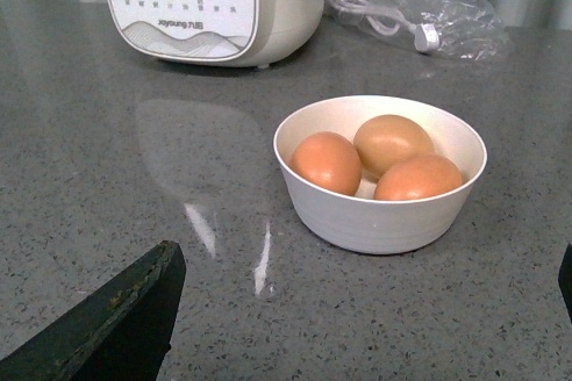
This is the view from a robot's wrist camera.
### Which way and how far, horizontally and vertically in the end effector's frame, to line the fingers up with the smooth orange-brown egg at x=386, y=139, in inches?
right: 1.1, down: 2.6

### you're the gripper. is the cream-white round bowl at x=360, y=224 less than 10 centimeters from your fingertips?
no

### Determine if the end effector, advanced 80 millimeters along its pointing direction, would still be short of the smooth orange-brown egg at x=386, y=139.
yes

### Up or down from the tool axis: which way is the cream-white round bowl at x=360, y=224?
down

